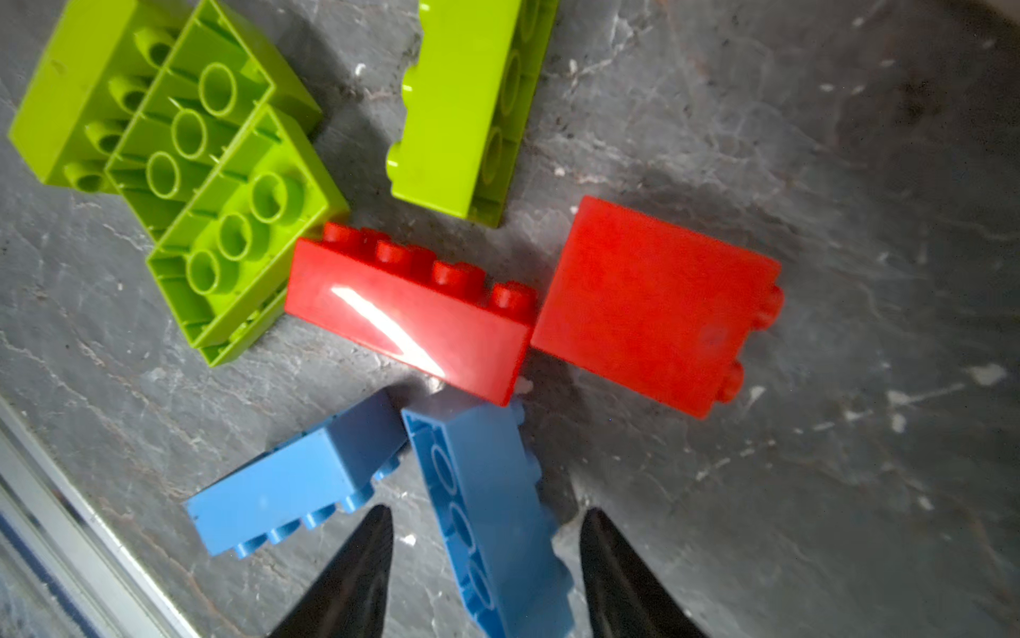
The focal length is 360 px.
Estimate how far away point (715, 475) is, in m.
0.102
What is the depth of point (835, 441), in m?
0.093
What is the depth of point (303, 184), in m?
0.099
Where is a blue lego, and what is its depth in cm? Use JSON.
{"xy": [479, 468], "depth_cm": 8.5}
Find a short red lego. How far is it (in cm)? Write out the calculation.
Position in the image: (660, 297)
Edge pixels: (556, 271), (743, 341)
Span in the image = √((743 - 556)² + (341 - 271)²) = 200 px
Real span ≈ 3.7 cm
Distance = focal length · real span / span in the image = 360 · 3.7 / 200 = 6.7 cm
